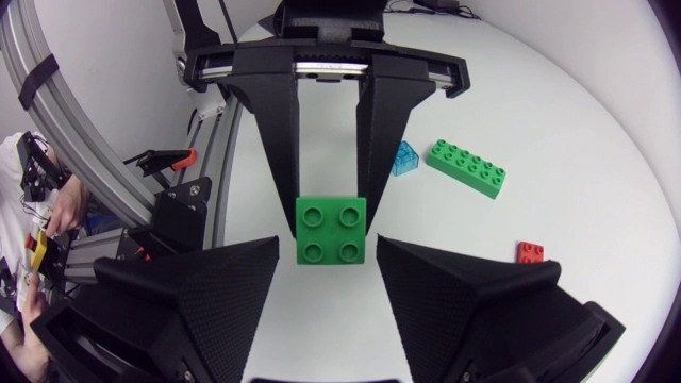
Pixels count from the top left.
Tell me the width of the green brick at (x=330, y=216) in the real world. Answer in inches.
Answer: 1.2
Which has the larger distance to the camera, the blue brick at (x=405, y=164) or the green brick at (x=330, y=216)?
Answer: blue brick
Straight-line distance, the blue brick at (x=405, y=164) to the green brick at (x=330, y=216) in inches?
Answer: 7.3
